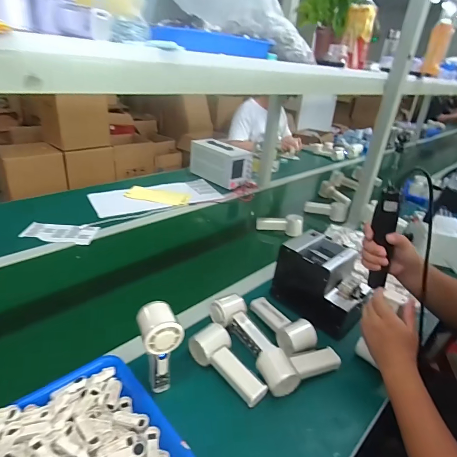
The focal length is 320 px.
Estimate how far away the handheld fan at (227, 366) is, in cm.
56.8
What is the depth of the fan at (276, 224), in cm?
108.2
